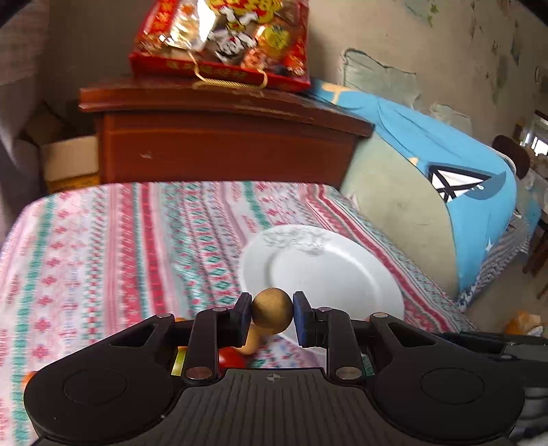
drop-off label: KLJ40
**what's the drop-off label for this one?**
KLJ40

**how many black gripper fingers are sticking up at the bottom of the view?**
two fingers

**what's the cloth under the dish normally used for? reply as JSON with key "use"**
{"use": "covering and protecting a table"}

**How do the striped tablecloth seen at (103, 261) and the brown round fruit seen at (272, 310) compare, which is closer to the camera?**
brown round fruit

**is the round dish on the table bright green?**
No, the round dish is white.

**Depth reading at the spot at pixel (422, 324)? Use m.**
0.284

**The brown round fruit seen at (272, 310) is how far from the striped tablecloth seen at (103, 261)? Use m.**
0.223

